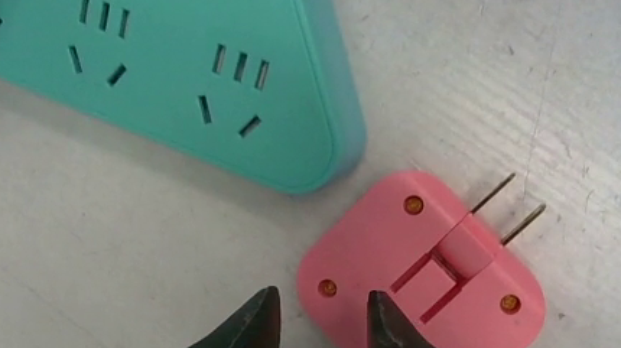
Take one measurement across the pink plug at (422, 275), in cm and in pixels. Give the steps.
Real span ~ 6.9 cm
Opposite edges: (299, 271), (535, 279)
Span in pixels = sqrt((535 - 299)**2 + (279 - 271)**2) = 236 px
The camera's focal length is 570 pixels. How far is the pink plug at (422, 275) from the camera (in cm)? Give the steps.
Distance from the camera = focal length * real span / span in pixels = 570 * 6.9 / 236 = 16.7 cm
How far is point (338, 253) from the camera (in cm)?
17.0
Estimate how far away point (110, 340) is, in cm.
20.4
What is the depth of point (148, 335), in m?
0.20
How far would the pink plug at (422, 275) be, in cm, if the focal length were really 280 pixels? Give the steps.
Distance from the camera = focal length * real span / span in pixels = 280 * 6.9 / 236 = 8.2 cm
